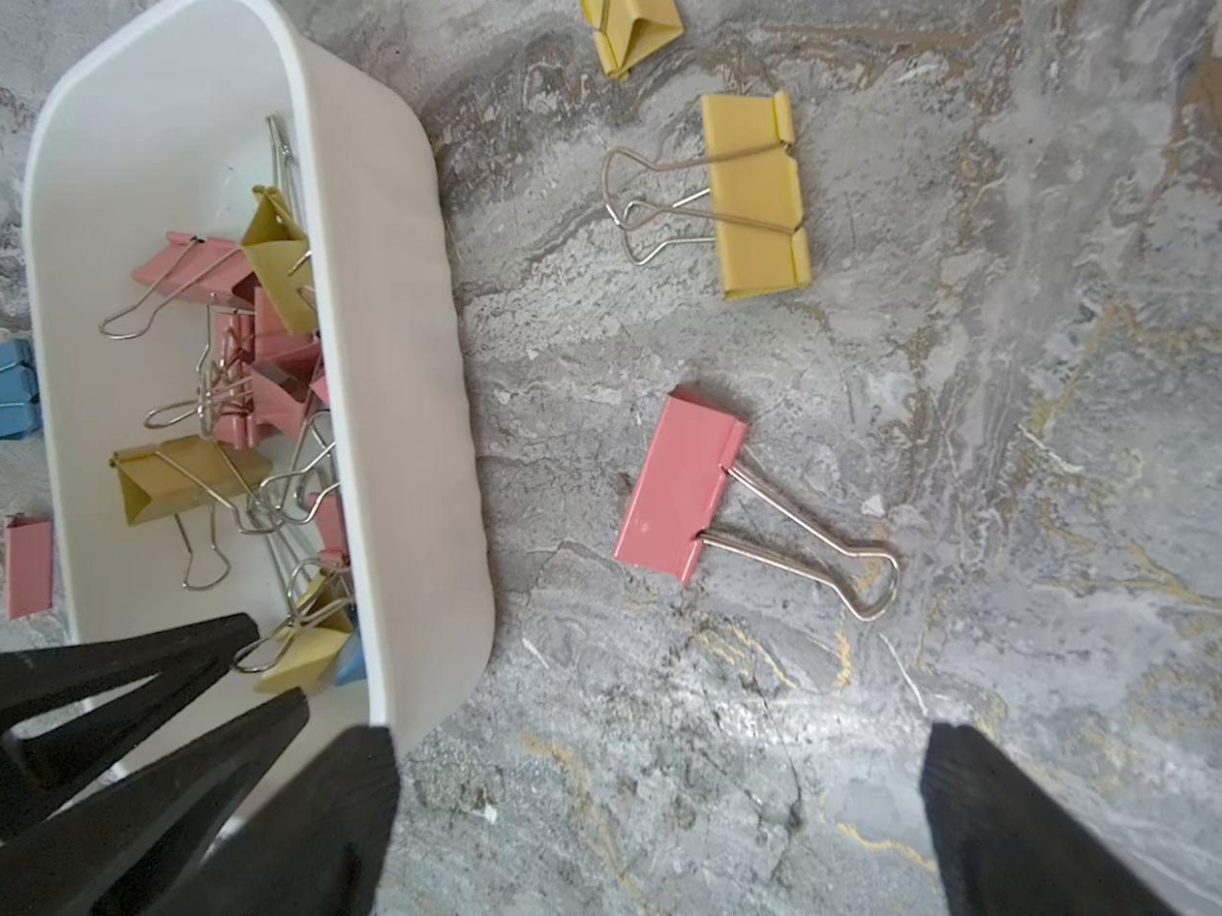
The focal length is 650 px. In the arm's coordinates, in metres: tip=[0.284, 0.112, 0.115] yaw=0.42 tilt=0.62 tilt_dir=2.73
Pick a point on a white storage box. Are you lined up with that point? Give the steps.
White storage box: at (150, 144)
Where the gripper would land if lowered vertically: (822, 570)
Offset right in the image ≈ -0.262 m
Offset up in the image ≈ 0.137 m
Image right, in the arm's axes = (cos(yaw), sin(yaw)) = (cos(0.42), sin(0.42)) = (0.913, 0.408)
Image up, in the arm's axes = (-sin(yaw), cos(yaw)) = (-0.408, 0.913)
Move = offset right × image right + offset up × image up = -0.262 × (0.913, 0.408) + 0.137 × (-0.408, 0.913) = (-0.295, 0.018) m
Goal = tip + move = (0.284, 0.112) + (-0.295, 0.018) = (-0.011, 0.130) m
Length of the move = √((-0.295)² + 0.018²) = 0.296 m
Lined up (within 0.02 m)? 0.296 ≥ 0.02, so no
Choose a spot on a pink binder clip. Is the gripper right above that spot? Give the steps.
Pink binder clip: at (692, 459)
Where the gripper would land if lowered vertically: (822, 570)
Offset right in the image ≈ -0.036 m
Offset up in the image ≈ 0.029 m
Image right, in the arm's axes = (cos(yaw), sin(yaw)) = (cos(0.42), sin(0.42)) = (0.913, 0.408)
Image up, in the arm's axes = (-sin(yaw), cos(yaw)) = (-0.408, 0.913)
Move = offset right × image right + offset up × image up = -0.036 × (0.913, 0.408) + 0.029 × (-0.408, 0.913) = (-0.045, 0.012) m
Goal = tip + move = (0.284, 0.112) + (-0.045, 0.012) = (0.239, 0.124) m
Length of the move = √((-0.045)² + 0.012²) = 0.047 m
Lined up (within 0.02 m)? 0.047 ≥ 0.02, so no
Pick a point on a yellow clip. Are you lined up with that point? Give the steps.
Yellow clip: at (640, 23)
Where the gripper would land if lowered vertically: (822, 570)
Offset right in the image ≈ -0.050 m
Offset up in the image ≈ 0.147 m
Image right, in the arm's axes = (cos(yaw), sin(yaw)) = (cos(0.42), sin(0.42)) = (0.913, 0.408)
Image up, in the arm's axes = (-sin(yaw), cos(yaw)) = (-0.408, 0.913)
Move = offset right × image right + offset up × image up = -0.050 × (0.913, 0.408) + 0.147 × (-0.408, 0.913) = (-0.106, 0.114) m
Goal = tip + move = (0.284, 0.112) + (-0.106, 0.114) = (0.178, 0.226) m
Length of the move = √((-0.106)² + 0.114²) = 0.156 m
Lined up (within 0.02 m)? 0.156 ≥ 0.02, so no
